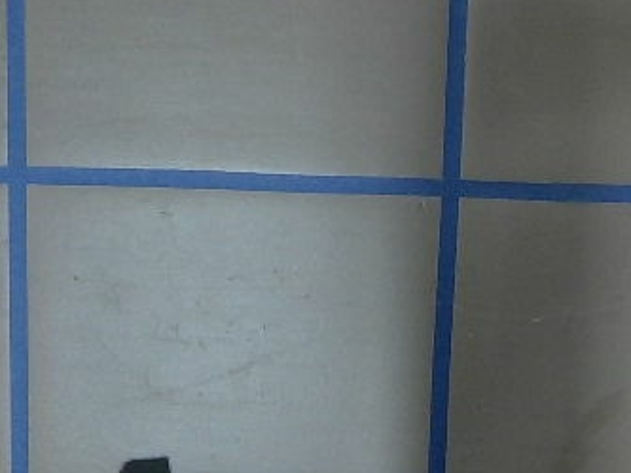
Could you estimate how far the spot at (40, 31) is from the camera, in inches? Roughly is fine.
Approximately 19 in.

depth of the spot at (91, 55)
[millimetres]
Approximately 483 mm.

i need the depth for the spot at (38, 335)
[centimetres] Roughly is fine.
Approximately 52 cm.

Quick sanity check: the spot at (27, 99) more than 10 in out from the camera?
Yes.

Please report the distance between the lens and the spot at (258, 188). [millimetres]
Approximately 493 mm.

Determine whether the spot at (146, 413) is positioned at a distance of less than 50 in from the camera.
Yes.

